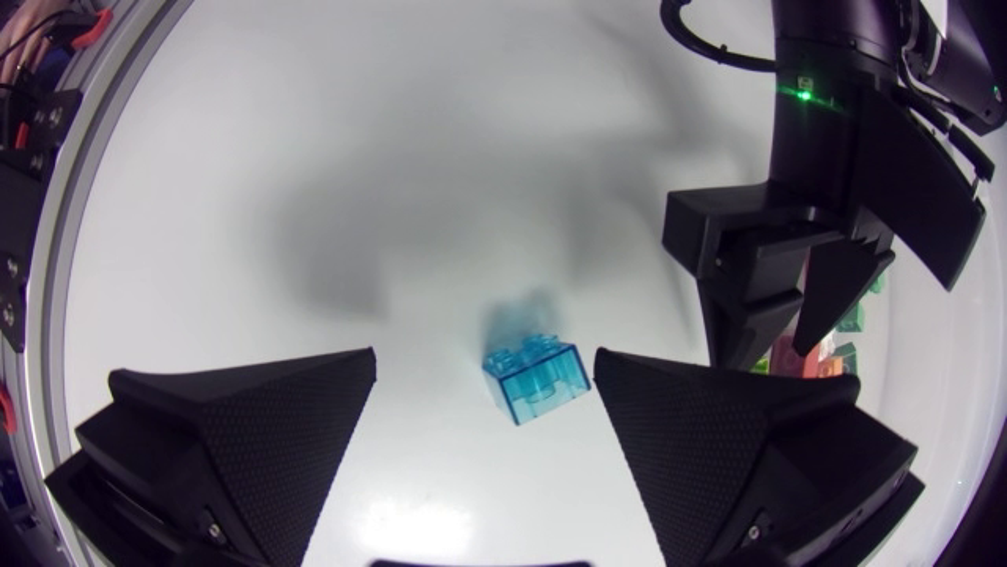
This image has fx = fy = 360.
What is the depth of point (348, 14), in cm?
15.7
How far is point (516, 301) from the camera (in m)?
0.155
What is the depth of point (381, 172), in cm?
15.0
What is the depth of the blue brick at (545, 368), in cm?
13.2
